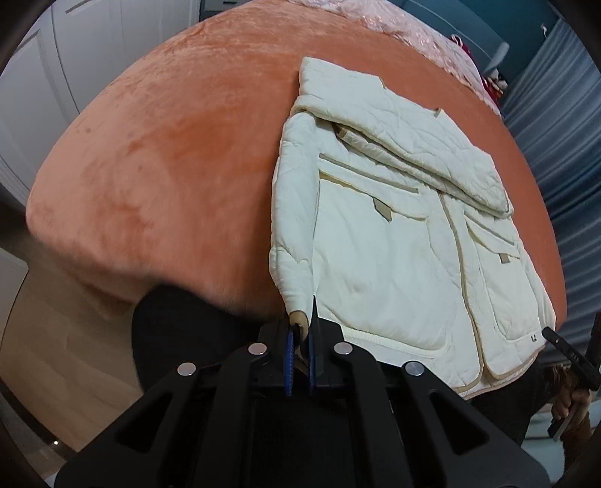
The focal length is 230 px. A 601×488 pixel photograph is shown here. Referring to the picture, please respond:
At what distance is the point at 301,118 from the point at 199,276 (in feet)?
0.674

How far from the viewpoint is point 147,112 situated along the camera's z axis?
230 mm

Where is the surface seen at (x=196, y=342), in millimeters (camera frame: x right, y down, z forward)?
(-82, 79, 158)

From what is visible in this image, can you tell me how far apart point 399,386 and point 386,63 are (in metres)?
0.839

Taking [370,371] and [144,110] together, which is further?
[144,110]

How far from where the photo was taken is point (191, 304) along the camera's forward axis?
0.173 m

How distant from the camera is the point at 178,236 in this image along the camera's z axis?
0.189 m

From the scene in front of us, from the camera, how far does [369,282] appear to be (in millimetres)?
184

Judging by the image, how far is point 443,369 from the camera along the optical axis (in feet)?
0.558

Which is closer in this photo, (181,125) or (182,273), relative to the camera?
(182,273)

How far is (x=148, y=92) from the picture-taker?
24.4cm

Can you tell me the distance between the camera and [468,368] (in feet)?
0.591

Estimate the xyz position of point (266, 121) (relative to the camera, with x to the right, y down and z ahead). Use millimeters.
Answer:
(-46, -163, 277)

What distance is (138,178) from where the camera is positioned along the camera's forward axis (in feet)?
0.637

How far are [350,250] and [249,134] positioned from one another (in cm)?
18.7

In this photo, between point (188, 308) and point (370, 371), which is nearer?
point (370, 371)

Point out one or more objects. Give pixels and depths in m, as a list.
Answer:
- cream quilted jacket (379, 240): 0.211 m

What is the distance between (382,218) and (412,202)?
67 mm
